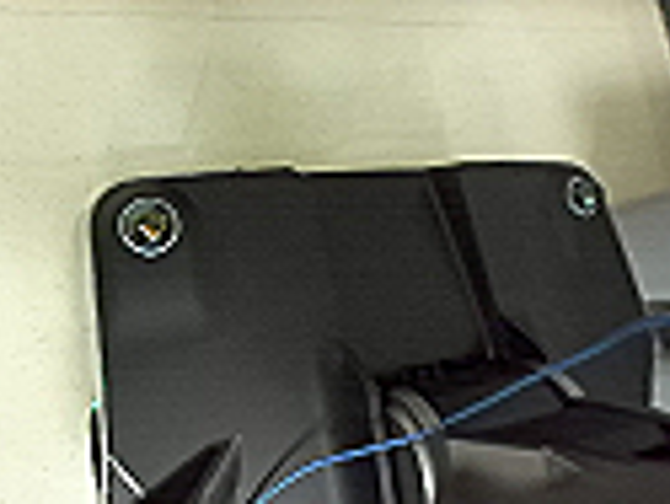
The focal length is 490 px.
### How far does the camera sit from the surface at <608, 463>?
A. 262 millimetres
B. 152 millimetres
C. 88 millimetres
A

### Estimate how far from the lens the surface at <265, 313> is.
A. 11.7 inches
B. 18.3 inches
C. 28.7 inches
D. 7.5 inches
B

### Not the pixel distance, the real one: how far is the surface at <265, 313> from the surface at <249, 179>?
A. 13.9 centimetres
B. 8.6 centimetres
A

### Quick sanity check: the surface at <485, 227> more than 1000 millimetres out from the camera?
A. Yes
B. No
B

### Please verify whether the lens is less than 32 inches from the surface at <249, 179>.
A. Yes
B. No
A

